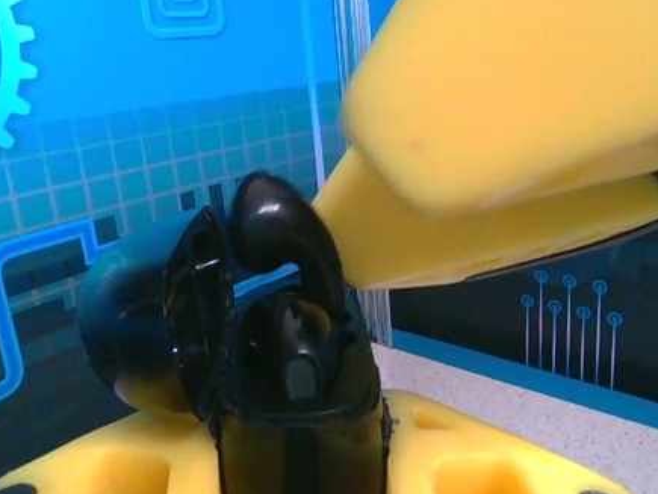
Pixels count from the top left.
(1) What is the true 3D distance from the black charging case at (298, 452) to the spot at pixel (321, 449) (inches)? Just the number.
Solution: 0.1
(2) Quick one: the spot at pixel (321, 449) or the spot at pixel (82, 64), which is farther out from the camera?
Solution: spot at pixel (82, 64)
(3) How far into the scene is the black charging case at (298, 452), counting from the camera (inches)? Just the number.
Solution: 2.5
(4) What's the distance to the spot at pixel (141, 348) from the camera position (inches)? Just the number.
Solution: 2.5
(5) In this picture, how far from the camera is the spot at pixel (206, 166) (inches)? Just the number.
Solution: 28.5
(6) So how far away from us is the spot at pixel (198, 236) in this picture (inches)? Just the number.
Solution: 3.2
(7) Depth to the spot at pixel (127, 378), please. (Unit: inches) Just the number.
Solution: 2.6
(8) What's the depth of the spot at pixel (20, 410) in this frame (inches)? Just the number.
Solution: 23.2
